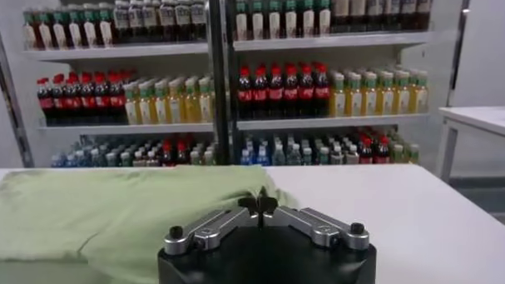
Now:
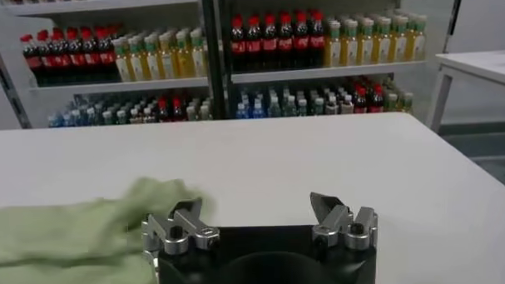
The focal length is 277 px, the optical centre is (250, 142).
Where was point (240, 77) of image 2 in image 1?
[246, 124]
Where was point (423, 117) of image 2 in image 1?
[432, 168]
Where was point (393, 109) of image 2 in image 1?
[399, 160]
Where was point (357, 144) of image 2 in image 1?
[369, 196]
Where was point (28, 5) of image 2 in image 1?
[49, 51]
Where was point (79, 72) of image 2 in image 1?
[88, 114]
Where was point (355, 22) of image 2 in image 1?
[359, 76]
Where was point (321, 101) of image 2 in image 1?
[326, 150]
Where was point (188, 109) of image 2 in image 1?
[192, 154]
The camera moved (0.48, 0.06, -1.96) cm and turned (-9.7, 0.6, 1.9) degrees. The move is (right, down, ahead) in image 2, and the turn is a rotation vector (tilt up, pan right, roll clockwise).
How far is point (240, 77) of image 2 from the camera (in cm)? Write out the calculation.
Match in image 1: (246, 124)
Lens distortion: small
Without the rotation = (246, 124) rotated by (9.7, -0.6, -1.9) degrees = (242, 76)
Parallax in x = 242 - 240 = 2 px, too small to triangulate
Depth by eye ≈ 130.6 cm
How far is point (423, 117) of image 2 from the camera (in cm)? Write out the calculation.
Match in image 1: (432, 168)
Lens distortion: small
Without the rotation = (432, 168) rotated by (9.7, -0.6, -1.9) degrees = (428, 115)
Parallax in x = 428 - 423 = 5 px, too small to triangulate
Depth by eye ≈ 138.2 cm
